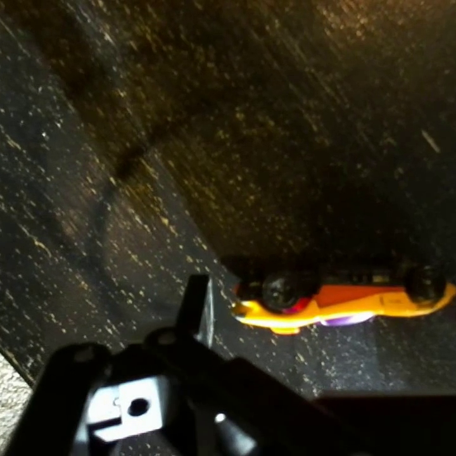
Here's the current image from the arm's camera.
Let me know whether the toy car exceeds 0.83 cm in width.
Answer:
Yes.
The toy car — depth (centimetres)? Roughly is fine. Tell me briefly.
Answer:
15 cm.
Tell me the actual length of the toy car. Give it in centimetres. Roughly is fine. Answer in a sentence.
Answer:
I'd guess 7 cm.
